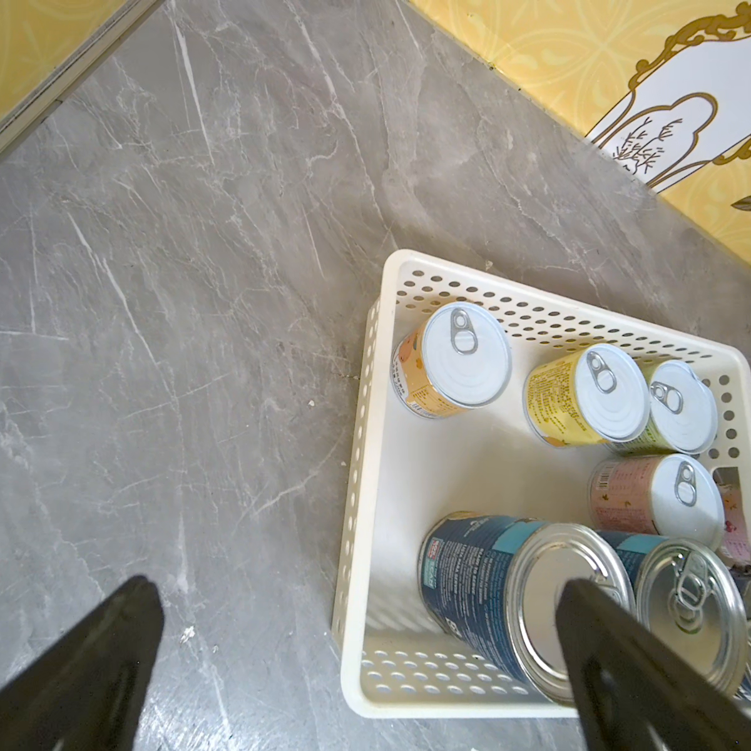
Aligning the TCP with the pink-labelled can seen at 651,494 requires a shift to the right.
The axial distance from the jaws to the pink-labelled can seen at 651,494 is 18.8 cm.
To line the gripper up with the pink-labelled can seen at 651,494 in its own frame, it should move 23.6 cm right and 14.6 cm down.
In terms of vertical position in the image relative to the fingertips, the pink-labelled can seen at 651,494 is further up.
